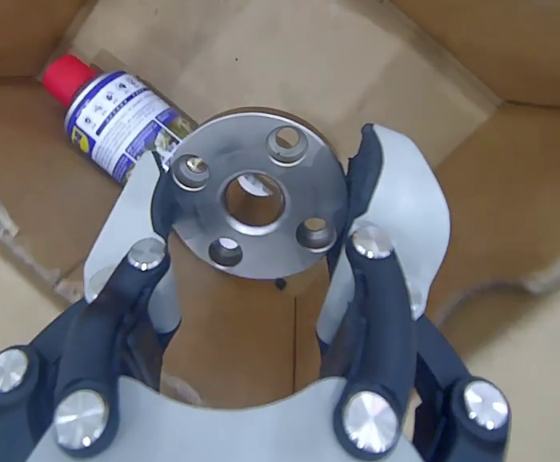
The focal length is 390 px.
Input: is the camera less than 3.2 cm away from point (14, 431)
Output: nope
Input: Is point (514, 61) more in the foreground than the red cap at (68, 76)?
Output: yep
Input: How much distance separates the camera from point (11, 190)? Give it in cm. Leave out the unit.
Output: 18.5
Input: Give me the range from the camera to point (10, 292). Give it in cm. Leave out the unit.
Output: 16.8
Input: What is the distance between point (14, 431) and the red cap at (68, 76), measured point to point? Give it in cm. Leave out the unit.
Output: 23.8
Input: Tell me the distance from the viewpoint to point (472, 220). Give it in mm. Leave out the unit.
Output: 219
